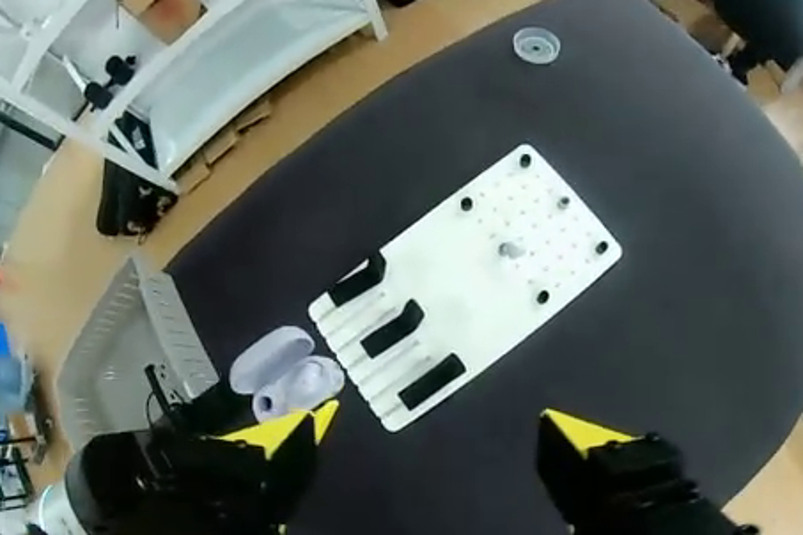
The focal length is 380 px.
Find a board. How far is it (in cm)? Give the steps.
Pixel: (479, 270)
Opposite edges: (415, 221), (512, 350)
Size in the image = √((512 - 415)² + (350 - 221)²) = 161 px
True size ≈ 16.1 cm
Distance = focal length · true size / size in the image = 380 · 16.1 / 161 = 38.0 cm
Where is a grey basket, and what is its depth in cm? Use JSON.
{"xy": [121, 346], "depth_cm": 42.2}
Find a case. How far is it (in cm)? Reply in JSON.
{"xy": [289, 372], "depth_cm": 17.3}
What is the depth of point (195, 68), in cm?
127.9
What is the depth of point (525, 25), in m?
0.419
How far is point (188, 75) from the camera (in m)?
1.279
